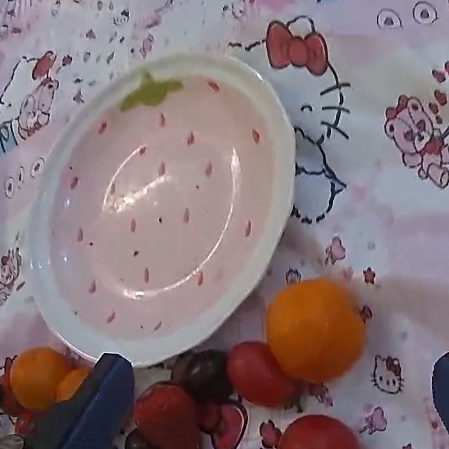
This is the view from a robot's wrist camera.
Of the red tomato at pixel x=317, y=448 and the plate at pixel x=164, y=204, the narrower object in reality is the red tomato.
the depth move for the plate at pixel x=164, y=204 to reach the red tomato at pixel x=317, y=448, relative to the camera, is closer
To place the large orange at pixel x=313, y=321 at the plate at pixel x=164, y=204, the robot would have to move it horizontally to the left in the image.
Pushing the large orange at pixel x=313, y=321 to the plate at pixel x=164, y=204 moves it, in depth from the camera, farther
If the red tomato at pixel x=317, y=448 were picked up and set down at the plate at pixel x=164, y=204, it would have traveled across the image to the left.
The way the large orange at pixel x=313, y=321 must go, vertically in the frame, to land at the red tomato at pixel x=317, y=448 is down.
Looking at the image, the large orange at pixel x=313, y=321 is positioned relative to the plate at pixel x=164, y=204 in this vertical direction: down.
